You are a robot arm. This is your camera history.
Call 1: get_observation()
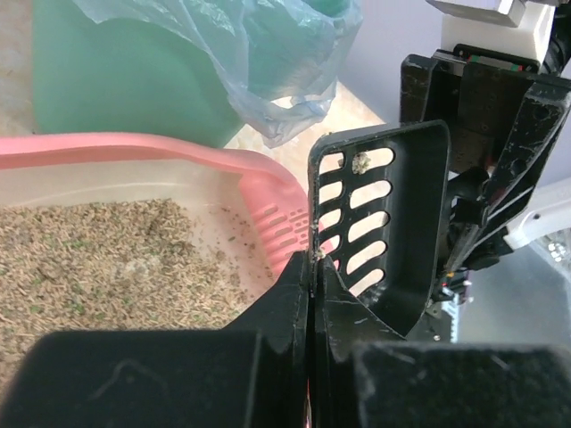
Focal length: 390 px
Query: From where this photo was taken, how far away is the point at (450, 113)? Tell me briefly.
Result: Maybe 24.5 centimetres.
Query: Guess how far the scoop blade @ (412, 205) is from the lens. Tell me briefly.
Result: The scoop blade @ (412, 205) sits about 18.4 centimetres away.
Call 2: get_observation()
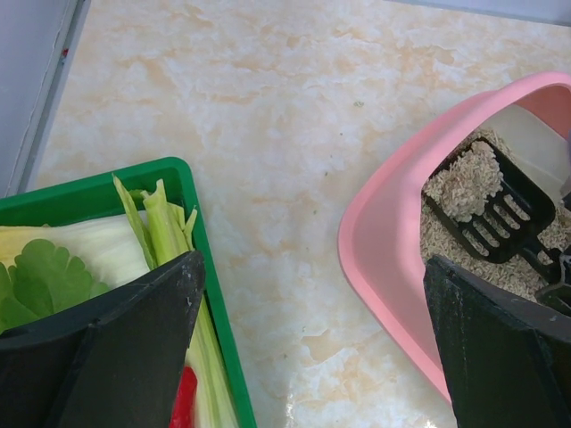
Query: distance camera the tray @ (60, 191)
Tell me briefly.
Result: Looks like 36.5 centimetres.
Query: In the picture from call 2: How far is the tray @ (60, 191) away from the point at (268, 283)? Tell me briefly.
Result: I get 21.4 centimetres.
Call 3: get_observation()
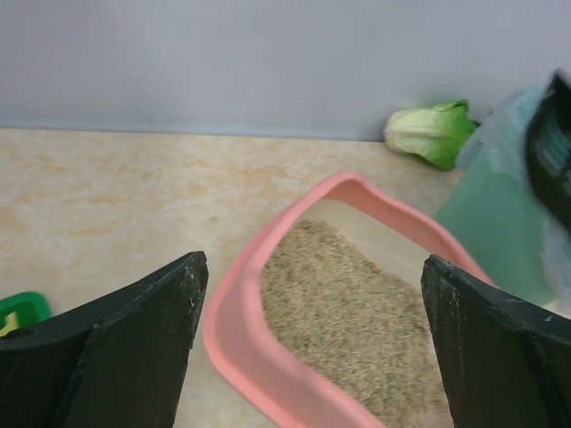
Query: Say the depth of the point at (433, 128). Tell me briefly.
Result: 66.6 centimetres, roughly.
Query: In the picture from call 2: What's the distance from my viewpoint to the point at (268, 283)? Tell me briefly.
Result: It's roughly 40.6 centimetres from the lens.
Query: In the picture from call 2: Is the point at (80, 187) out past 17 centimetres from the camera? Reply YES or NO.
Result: YES
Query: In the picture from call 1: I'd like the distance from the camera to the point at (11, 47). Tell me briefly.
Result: 41.1 centimetres.
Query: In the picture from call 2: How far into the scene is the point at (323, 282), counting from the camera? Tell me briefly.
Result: Close to 40.8 centimetres.
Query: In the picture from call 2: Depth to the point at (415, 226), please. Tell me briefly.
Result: Its depth is about 26.5 centimetres.
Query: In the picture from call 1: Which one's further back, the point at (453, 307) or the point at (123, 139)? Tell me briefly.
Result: The point at (453, 307), it's more distant.
